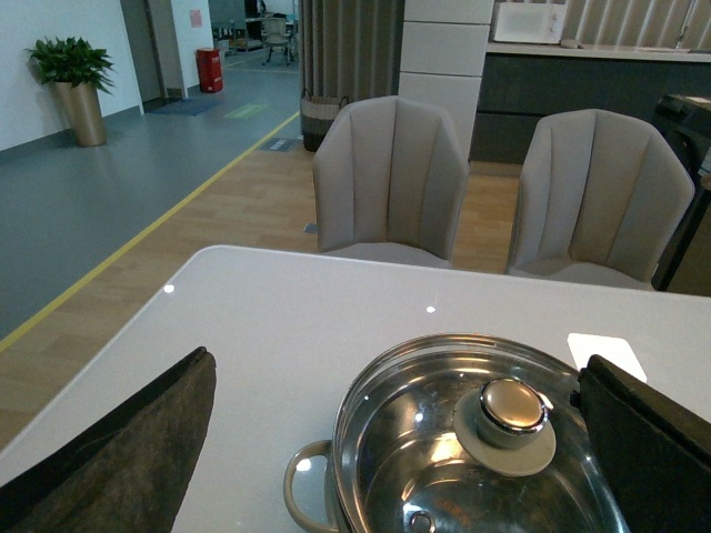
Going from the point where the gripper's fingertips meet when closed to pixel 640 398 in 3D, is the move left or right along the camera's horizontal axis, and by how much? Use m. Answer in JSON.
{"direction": "right", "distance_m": 0.045}

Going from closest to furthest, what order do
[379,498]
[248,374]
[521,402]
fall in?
1. [521,402]
2. [379,498]
3. [248,374]

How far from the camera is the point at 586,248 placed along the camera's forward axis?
1.414 meters

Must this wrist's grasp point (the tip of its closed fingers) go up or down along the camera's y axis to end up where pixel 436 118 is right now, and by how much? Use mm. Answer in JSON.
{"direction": "up", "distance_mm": 492}

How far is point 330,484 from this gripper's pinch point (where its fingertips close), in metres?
0.255

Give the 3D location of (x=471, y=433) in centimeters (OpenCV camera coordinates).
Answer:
(7.8, 10.7, 29.4)

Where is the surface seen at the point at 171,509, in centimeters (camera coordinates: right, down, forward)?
(-3.5, 4.5, 8.3)

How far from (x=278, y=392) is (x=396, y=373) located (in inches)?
8.80

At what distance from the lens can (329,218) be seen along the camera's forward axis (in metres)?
1.435

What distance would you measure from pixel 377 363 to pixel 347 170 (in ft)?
3.629

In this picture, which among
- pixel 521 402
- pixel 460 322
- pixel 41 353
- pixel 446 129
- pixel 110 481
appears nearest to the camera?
pixel 110 481

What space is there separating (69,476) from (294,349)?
1.906 ft

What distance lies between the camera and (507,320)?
0.703m

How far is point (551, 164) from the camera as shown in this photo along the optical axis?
129.0 centimetres

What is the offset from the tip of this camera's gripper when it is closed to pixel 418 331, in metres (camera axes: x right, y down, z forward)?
(0.089, 0.068, 0.574)

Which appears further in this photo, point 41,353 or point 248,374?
point 41,353

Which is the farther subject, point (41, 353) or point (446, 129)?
point (41, 353)

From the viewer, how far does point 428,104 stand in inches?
54.29

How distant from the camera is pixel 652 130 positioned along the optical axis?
1.262m

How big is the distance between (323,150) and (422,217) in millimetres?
383

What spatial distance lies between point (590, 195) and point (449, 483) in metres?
1.215

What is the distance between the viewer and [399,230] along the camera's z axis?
1.519 metres

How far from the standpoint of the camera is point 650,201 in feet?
4.209

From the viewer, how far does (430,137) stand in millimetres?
1360

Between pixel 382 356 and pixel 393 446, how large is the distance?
80 millimetres

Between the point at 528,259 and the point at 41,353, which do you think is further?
the point at 41,353

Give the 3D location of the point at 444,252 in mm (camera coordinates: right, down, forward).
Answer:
(291, -64, 1425)
